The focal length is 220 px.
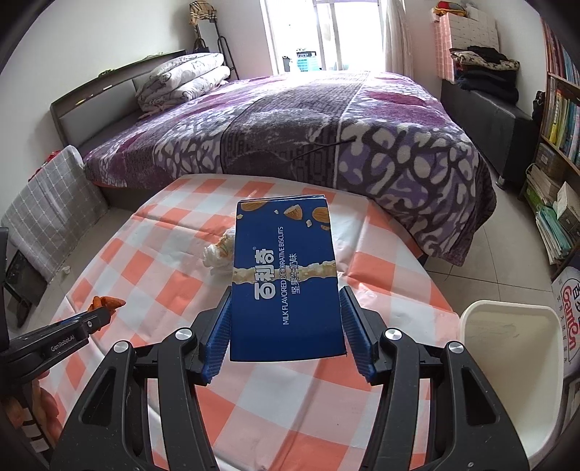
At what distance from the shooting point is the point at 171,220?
1.160 feet

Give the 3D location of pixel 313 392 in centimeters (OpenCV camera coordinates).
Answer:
(2.1, 13.9, 16.3)

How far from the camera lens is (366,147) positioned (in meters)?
0.35

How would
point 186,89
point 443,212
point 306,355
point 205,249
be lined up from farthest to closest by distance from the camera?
point 186,89, point 443,212, point 205,249, point 306,355

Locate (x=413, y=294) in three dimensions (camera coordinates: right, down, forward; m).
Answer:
(0.148, 0.069, 0.233)

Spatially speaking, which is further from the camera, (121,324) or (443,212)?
(443,212)

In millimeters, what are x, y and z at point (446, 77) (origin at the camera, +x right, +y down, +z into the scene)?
(1312, -1339, 1162)

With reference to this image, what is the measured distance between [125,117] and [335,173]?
184.5 cm

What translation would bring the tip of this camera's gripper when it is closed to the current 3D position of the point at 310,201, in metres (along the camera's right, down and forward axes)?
(0.011, -0.057, 0.002)

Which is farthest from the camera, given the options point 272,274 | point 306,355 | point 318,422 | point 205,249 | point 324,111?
point 324,111

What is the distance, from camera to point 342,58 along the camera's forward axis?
1720mm

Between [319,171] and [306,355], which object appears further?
[319,171]

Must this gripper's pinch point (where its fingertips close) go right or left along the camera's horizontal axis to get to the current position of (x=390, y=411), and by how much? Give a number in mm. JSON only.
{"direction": "right", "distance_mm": 25}

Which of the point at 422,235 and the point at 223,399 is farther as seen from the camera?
the point at 422,235

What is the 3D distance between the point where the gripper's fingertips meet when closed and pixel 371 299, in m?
0.13

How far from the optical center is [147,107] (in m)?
1.30

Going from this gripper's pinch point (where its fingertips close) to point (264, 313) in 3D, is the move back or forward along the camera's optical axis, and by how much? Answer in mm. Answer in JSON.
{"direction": "back", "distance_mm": 30}

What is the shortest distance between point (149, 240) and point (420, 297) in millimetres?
420

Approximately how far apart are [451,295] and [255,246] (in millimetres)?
561

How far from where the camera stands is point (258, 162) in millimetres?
435

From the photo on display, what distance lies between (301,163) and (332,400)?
0.37 meters

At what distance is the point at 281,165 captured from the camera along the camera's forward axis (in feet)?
1.38

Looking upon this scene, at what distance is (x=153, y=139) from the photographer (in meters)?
0.59

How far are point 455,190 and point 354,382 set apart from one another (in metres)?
0.32

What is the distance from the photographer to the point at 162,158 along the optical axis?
54.8cm

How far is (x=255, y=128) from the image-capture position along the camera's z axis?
16.56 inches

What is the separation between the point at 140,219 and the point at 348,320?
451 millimetres
